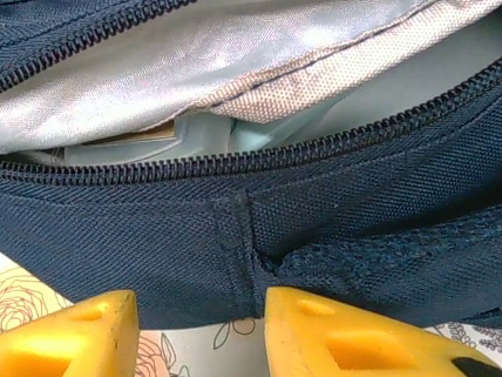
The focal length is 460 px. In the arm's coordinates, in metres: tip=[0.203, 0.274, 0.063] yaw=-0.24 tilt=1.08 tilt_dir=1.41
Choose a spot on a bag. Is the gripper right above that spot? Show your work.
Bag: pixel (198, 82)
Where the gripper would land: (225, 358)
Error right in the picture: about 0.004 m
Error up in the picture: about 0.042 m
Picture right, in the arm's axes = (cos(yaw), sin(yaw)) = (cos(-0.24), sin(-0.24)) = (0.971, -0.238)
Picture up, in the arm's axes = (-sin(yaw), cos(yaw)) = (0.238, 0.971)
Move = error right * picture right + error up * picture up = 0.004 * (0.971, -0.238) + 0.042 * (0.238, 0.971) = (0.014, 0.040) m
Target = tip + move = (0.203, 0.274) + (0.014, 0.040) = (0.217, 0.314) m
Length of the move = sqrt(0.014^2 + 0.040^2) = 0.042 m
Lined up (within 0.02 m)? 0.042 >= 0.02, so no
